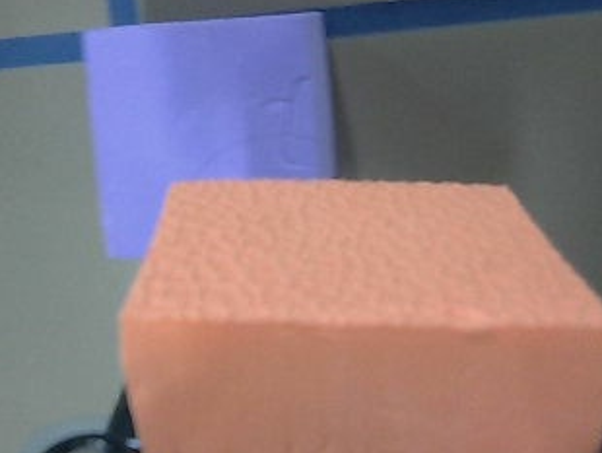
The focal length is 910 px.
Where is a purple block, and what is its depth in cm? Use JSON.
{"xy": [214, 98], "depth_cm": 22.4}
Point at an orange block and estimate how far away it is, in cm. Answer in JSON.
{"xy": [369, 364], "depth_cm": 10.7}
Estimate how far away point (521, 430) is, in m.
0.107
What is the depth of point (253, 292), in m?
0.112
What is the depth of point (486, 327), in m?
0.106
